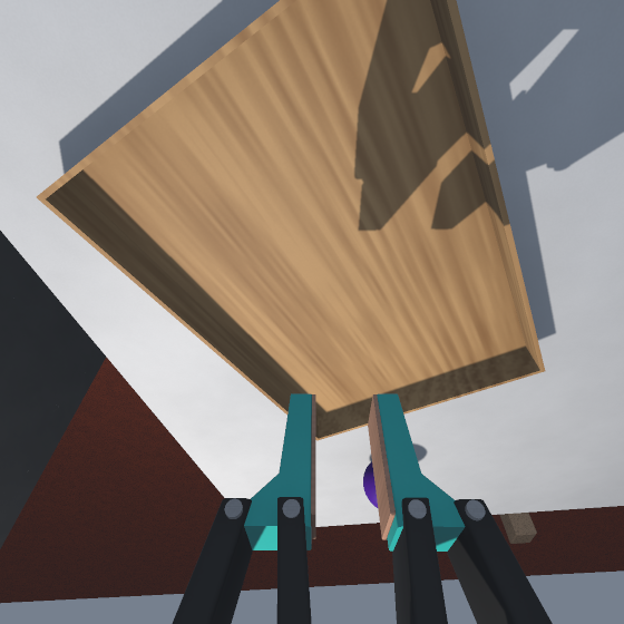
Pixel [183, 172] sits 14 cm from the camera.
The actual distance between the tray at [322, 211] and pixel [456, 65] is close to 7 cm.
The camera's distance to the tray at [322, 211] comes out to 16 cm.
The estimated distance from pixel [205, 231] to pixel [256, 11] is 8 cm.
